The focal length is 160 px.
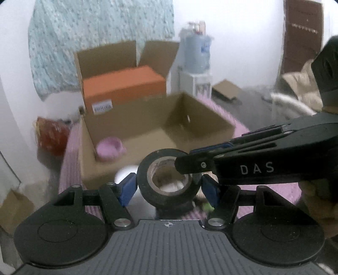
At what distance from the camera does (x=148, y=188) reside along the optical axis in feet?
0.459

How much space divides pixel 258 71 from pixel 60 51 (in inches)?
106.17

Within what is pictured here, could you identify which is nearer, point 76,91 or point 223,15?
point 76,91

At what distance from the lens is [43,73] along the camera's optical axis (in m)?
0.964

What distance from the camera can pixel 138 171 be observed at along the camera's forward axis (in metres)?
0.149

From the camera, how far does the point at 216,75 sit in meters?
1.843

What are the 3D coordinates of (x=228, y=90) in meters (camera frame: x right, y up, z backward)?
(0.727, 0.612, -1.818)

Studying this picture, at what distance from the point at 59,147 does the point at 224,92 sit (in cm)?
180.5

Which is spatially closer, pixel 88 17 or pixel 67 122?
pixel 88 17

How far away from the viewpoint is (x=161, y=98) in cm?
44.3

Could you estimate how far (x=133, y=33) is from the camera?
1.160m

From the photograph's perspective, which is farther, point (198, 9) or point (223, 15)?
point (223, 15)

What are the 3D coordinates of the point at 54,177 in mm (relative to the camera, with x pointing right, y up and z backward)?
(-841, -272, -909)

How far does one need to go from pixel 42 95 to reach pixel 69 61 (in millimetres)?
396

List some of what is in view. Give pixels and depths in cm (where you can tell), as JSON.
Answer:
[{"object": "orange box", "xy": [122, 86], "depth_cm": 70.1}, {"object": "pink bowl", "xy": [110, 147], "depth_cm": 41.6}, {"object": "open cardboard box", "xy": [211, 118], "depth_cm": 38.0}, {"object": "white bottle cap", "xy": [124, 173]}]

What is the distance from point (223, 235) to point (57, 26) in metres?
1.536

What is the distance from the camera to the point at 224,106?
1678mm

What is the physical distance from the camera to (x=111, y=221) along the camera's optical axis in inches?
2.39
